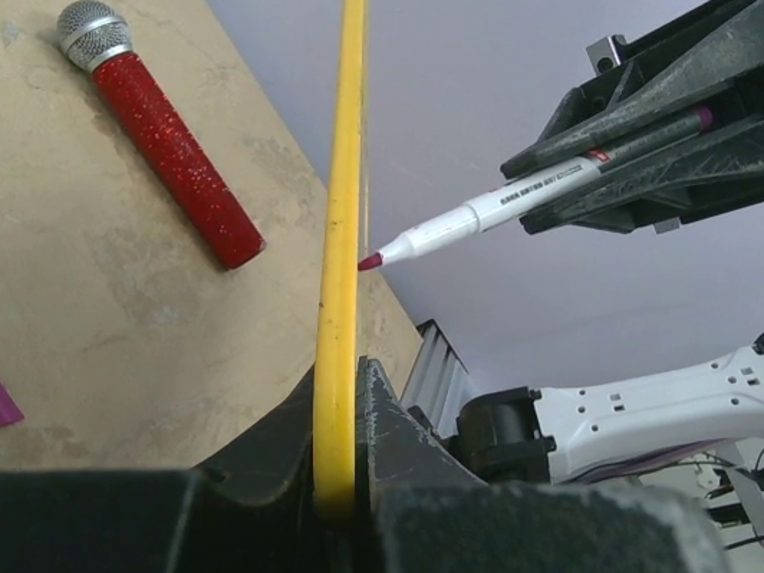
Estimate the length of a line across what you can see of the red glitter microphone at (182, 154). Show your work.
Real size ≈ 22.8 cm
Edge pixels: (70, 4), (257, 254)
Size in pixels = √((257 − 70)² + (254 − 4)²) = 312 px
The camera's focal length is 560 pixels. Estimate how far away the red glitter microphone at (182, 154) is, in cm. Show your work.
Depth = focal length × real size ÷ size in pixels = 560 × 22.8 ÷ 312 = 40.9 cm
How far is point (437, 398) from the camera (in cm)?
70.0
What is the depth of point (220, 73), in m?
0.62
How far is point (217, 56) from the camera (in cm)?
63.8
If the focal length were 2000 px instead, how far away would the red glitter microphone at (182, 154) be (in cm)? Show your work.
Depth = focal length × real size ÷ size in pixels = 2000 × 22.8 ÷ 312 = 146.2 cm
